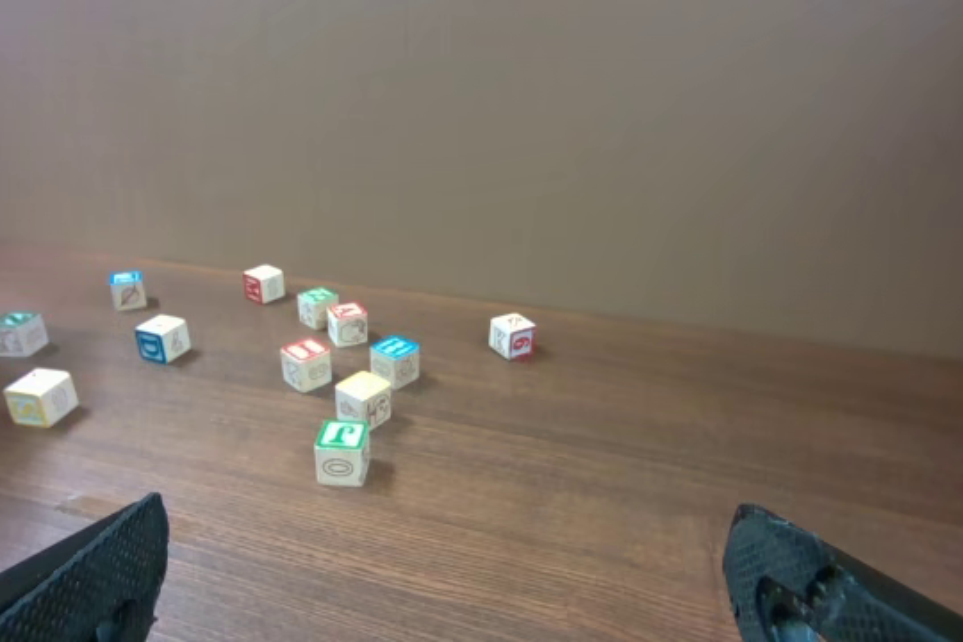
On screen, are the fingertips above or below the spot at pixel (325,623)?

above

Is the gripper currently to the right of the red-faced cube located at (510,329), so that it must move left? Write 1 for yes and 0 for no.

0

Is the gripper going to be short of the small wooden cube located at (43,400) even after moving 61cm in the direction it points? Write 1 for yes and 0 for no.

0

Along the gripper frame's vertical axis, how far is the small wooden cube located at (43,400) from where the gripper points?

down 14.8cm

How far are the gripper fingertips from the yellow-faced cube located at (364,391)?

around 32.6cm

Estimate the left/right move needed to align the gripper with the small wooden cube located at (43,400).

left 28.5cm

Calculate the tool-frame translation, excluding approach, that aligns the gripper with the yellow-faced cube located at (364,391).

left 6.1cm, then down 14.8cm

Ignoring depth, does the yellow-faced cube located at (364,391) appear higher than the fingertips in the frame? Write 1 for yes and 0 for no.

1

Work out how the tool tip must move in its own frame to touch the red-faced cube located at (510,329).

right 5.4cm, then down 15.1cm, then forward 39.5cm

